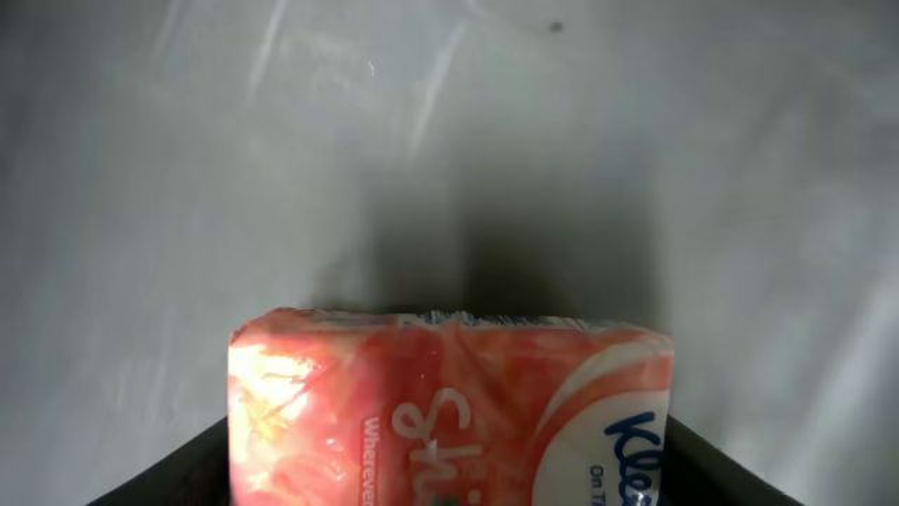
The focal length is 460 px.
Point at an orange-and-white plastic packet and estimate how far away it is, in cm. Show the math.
Position in the image: (436, 408)
Edges: (229, 407), (666, 407)
Size in pixels = 666 - 229 = 437 px
Actual size ≈ 6.5 cm
Depth = focal length * actual size / size in pixels = 460 * 6.5 / 437 = 6.8 cm
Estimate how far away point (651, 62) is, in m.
0.10
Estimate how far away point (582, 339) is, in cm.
6.9
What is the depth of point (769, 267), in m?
0.11
